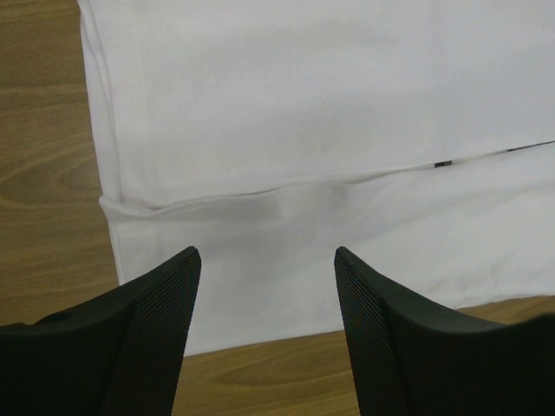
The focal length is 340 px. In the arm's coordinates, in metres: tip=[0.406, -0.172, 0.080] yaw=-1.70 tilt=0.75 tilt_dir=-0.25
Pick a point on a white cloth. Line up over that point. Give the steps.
White cloth: pixel (249, 117)
Where the gripper would land: (258, 229)
Error right in the picture ~ -0.005 m
Error up in the picture ~ 0.067 m
Picture right, in the arm's axes = (cos(yaw), sin(yaw)) = (cos(-1.70), sin(-1.70)) = (-0.129, -0.992)
Picture up, in the arm's axes = (-sin(yaw), cos(yaw)) = (0.992, -0.129)
Move = error right * picture right + error up * picture up = -0.005 * (-0.129, -0.992) + 0.067 * (0.992, -0.129) = (0.067, -0.004) m
Goal = tip + move = (0.406, -0.172) + (0.067, -0.004) = (0.473, -0.176) m
Distance to move = sqrt(0.067**2 + (-0.004)**2) = 0.067 m
Lined up before the move (within 0.02 m)? 0.067 >= 0.02, so no
